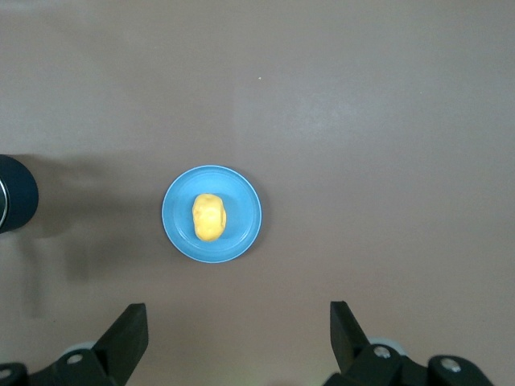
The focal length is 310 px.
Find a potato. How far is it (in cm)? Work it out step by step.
Pixel: (209, 217)
Opposite edges: (205, 193), (213, 240)
Apparent size = √((213 − 205)² + (240 − 193)²) = 48 px
Actual size ≈ 9.3 cm
Depth = focal length × actual size / apparent size = 310 × 9.3 / 48 = 60.1 cm
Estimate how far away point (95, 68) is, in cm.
60.5
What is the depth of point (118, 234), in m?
0.65
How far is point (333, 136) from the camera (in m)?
0.61
